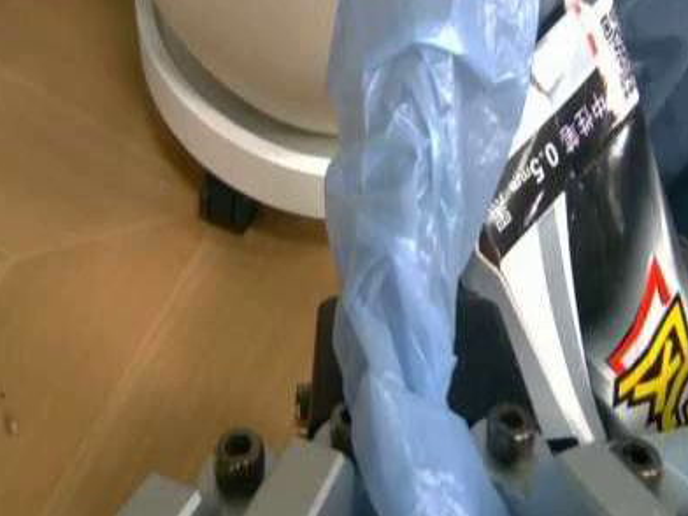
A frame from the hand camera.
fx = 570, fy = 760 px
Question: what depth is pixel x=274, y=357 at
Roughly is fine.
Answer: It's roughly 53 cm from the lens.

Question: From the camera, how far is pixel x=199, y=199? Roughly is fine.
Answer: I'd estimate 60 cm.

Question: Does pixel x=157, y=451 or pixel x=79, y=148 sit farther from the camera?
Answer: Pixel x=79, y=148, by depth.

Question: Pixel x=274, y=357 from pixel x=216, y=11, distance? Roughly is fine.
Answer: It's about 23 cm.

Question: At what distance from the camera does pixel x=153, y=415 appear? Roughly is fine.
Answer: About 50 cm from the camera.

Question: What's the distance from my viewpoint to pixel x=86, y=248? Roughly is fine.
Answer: The depth is 56 cm.

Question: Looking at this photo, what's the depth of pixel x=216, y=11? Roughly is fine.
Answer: The depth is 42 cm.

